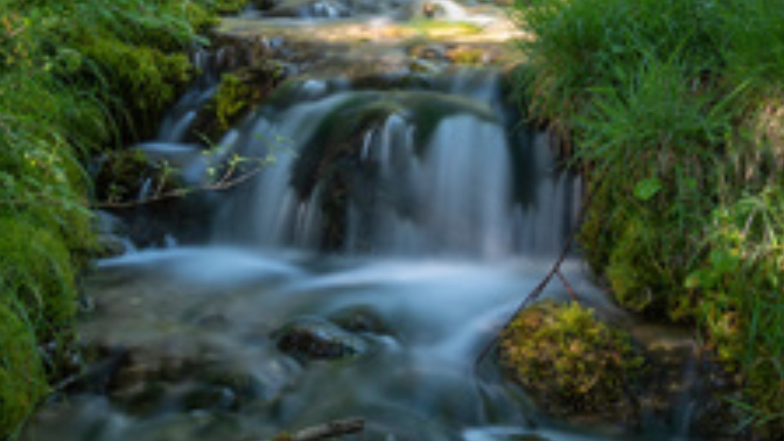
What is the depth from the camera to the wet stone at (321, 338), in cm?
450.4
